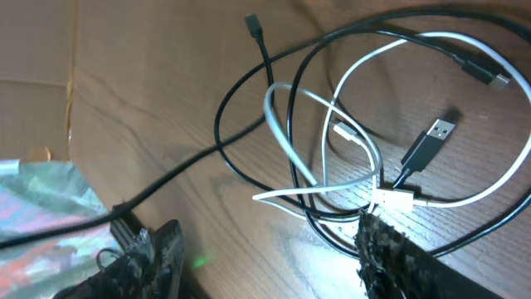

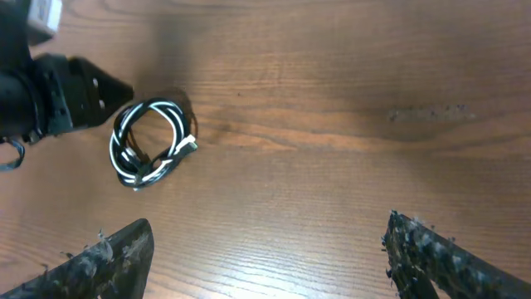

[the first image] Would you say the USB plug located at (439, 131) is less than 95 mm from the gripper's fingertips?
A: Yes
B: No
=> B
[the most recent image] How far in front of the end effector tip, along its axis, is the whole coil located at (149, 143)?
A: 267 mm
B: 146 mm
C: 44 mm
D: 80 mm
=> A
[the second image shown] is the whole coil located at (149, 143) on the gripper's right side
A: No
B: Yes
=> A
